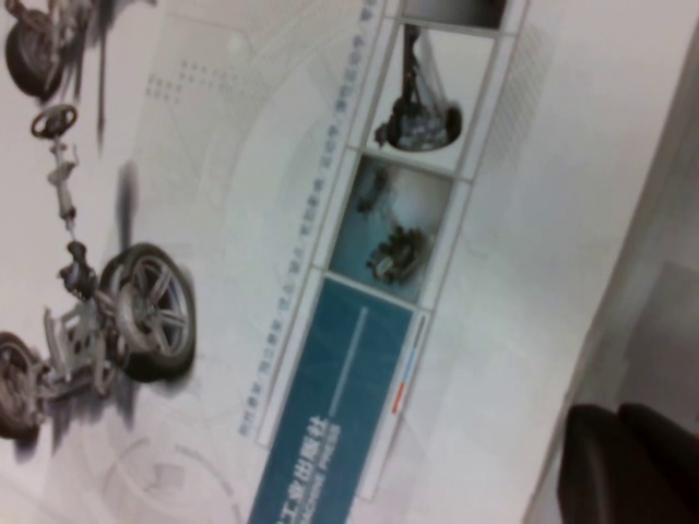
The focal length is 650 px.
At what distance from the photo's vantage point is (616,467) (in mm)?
92

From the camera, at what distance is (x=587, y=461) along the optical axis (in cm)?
10.1

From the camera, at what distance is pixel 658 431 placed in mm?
102
